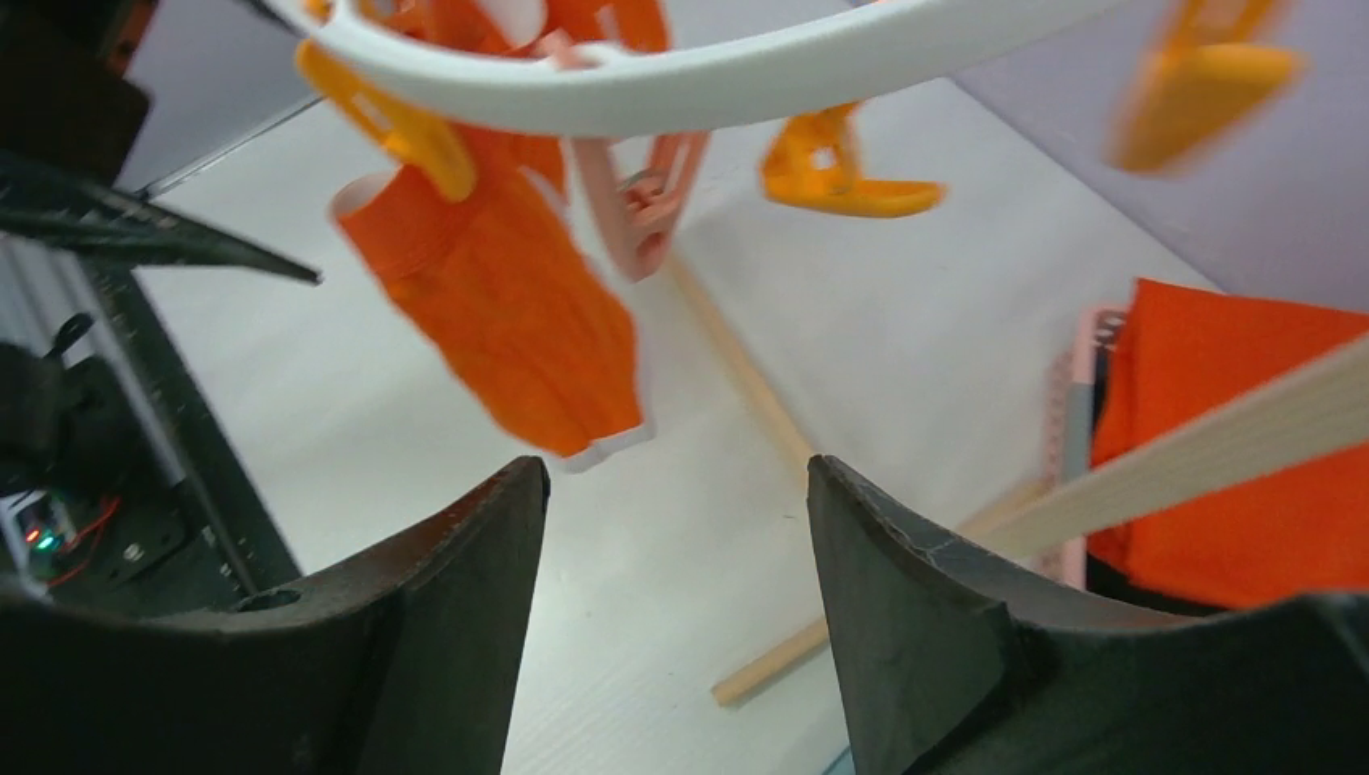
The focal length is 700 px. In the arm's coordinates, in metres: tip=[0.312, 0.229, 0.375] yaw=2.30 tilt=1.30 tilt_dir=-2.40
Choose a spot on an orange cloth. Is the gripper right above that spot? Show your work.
Orange cloth: at (1261, 541)
Going straight down, the gripper lands at: (699, 622)
Error right in the image ≈ 0.331 m
Error up in the image ≈ 0.037 m
Image right, in the arm's axes = (cos(yaw), sin(yaw)) = (cos(2.30), sin(2.30)) = (-0.666, 0.746)
Image up, in the arm's axes = (-sin(yaw), cos(yaw)) = (-0.746, -0.666)
Move = error right × image right + error up × image up = 0.331 × (-0.666, 0.746) + 0.037 × (-0.746, -0.666) = (-0.248, 0.222) m
Target = tip + move = (0.312, 0.229) + (-0.248, 0.222) = (0.064, 0.451) m
Length of the move = √((-0.248)² + 0.222²) = 0.333 m
Lined up (within 0.02 m)? 0.333 ≥ 0.02, so no
